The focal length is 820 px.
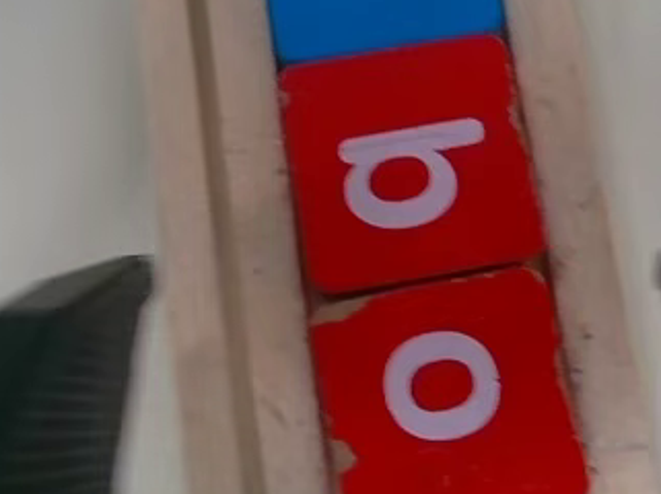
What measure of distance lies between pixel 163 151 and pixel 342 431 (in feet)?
0.145

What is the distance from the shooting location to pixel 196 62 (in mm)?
113

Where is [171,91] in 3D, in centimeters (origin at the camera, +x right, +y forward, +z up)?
(-2.2, 11.2, 2.1)

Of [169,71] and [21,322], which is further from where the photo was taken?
[169,71]

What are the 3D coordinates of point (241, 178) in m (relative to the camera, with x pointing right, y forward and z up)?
(-0.012, 0.110, 0.009)

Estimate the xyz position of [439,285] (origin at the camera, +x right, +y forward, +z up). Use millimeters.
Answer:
(14, 103, -5)

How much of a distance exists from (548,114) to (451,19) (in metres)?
0.018

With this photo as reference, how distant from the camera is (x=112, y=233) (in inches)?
4.59

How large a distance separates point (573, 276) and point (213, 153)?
0.168ft

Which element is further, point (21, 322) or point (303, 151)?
point (303, 151)

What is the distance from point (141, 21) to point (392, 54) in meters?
0.036

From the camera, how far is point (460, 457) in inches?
3.96

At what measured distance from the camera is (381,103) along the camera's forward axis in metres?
0.107

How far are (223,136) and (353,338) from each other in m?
0.033

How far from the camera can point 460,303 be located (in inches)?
4.01

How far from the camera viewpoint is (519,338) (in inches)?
3.97

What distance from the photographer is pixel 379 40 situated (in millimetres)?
108

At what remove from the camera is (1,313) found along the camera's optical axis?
0.256ft

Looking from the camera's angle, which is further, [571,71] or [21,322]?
[571,71]

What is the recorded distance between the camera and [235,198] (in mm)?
110

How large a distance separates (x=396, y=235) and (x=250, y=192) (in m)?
0.021
